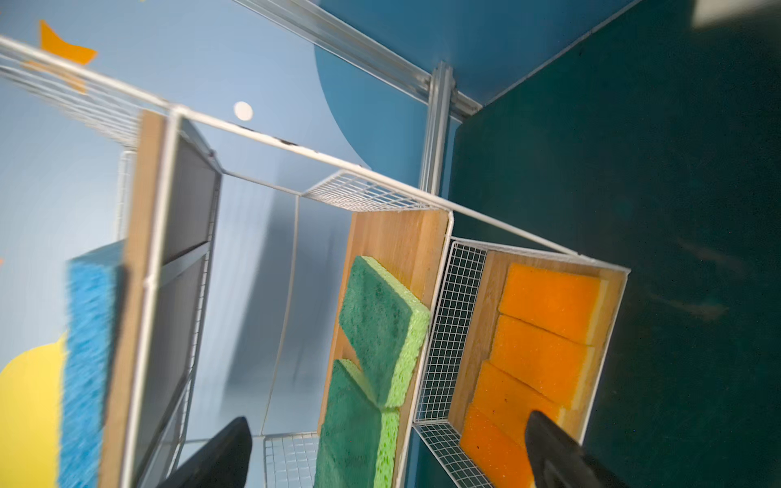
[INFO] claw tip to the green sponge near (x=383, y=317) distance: 11.7 centimetres
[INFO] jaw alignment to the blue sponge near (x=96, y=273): left: 12.3 centimetres, up: 3.0 centimetres
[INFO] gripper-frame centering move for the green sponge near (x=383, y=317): left: 0.2 centimetres, down: 4.8 centimetres
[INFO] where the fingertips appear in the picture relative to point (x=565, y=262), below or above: below
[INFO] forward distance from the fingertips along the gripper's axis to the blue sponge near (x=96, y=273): 3.8 centimetres
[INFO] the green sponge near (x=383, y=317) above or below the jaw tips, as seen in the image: above
